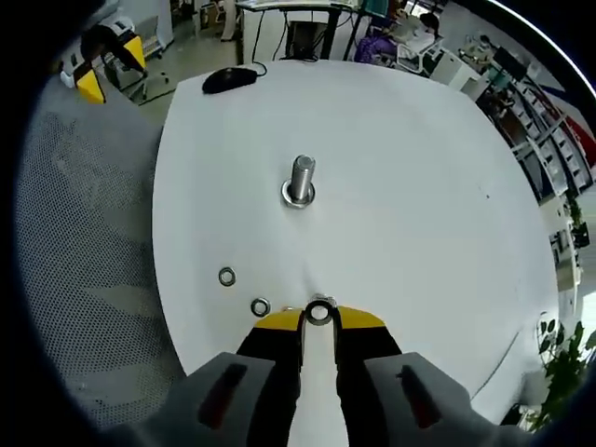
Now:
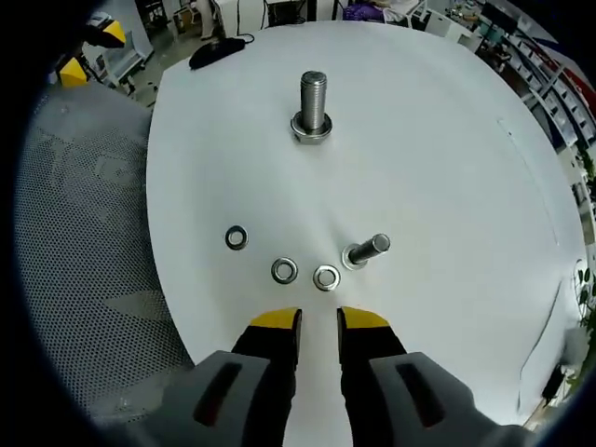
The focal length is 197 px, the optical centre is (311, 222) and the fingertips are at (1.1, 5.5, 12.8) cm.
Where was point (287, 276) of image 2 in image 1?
[262, 311]
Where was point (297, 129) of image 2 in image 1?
[285, 196]
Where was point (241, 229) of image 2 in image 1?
[231, 271]
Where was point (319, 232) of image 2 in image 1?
[295, 281]
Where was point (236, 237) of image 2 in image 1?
[226, 276]
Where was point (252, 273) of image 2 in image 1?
[236, 306]
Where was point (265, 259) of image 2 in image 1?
[247, 297]
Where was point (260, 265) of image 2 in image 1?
[242, 301]
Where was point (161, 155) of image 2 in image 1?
[167, 184]
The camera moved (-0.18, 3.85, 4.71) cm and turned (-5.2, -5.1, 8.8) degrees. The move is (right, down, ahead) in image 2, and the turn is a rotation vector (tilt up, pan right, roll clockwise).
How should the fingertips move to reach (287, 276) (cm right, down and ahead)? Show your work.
In image 1: (262, 311)
Lens distortion: too large to triangulate
Estimated depth ≈ 14.2 cm
Right of the camera = (x - centre x) * depth / focal length = (287 - 311) * 14.2 / 197 = -1.7 cm
Down from the camera = (y - centre y) * depth / focal length = (276 - 222) * 14.2 / 197 = 3.9 cm
From the fingertips = (right, down, depth) - fingertips = (-1.7, 3.9, 14.2) - (1.1, 5.5, 12.8) = (-2.8, -1.6, 1.4) cm
Is that point where the fingertips would close? maybe
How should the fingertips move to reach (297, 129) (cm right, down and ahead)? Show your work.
In image 1: (285, 196)
Lens distortion: too large to triangulate
Estimated depth ≈ 16.2 cm
Right of the camera ≈ -1.2 cm
Down from the camera ≈ -8.3 cm
From the fingertips = (right, down, depth) - fingertips = (-1.2, -8.3, 16.2) - (1.1, 5.5, 12.8) = (-2.3, -13.8, 3.4) cm
Is that point where the fingertips would close? no
